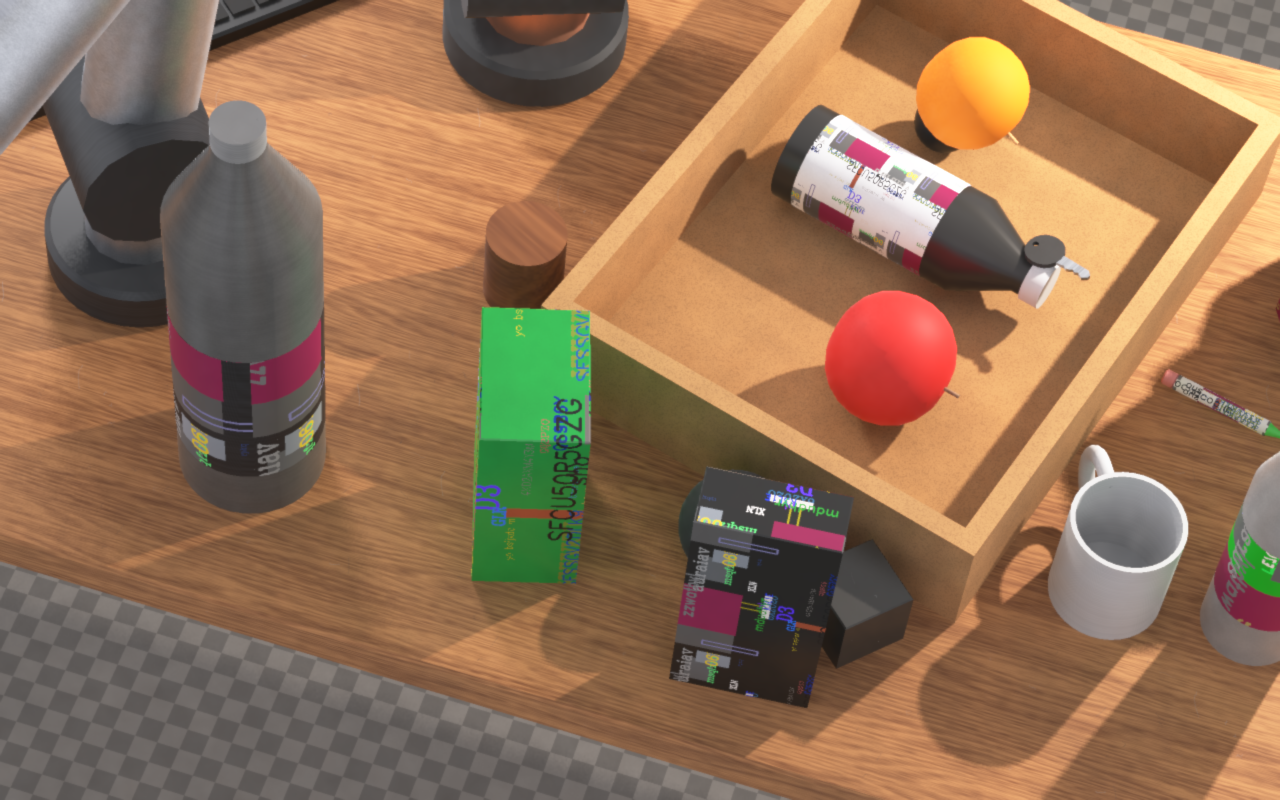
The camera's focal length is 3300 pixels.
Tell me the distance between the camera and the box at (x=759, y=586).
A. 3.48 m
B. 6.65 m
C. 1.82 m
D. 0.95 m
C.
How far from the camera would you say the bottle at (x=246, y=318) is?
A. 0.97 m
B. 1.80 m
B.
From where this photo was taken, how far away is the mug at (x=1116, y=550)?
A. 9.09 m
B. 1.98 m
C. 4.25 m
B.
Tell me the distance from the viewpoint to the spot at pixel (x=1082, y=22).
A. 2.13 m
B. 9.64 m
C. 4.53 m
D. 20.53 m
A.
